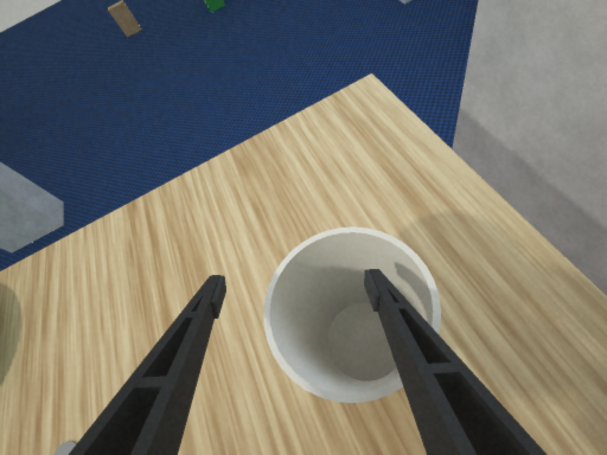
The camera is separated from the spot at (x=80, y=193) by 173 centimeters.
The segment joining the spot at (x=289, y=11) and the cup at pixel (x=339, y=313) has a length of 234 centimeters.
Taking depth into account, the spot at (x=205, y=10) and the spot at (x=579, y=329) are 287 centimeters apart.
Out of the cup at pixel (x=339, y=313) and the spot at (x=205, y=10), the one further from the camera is the spot at (x=205, y=10).
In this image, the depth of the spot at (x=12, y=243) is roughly 160 centimeters.
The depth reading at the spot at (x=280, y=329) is 16 centimeters.
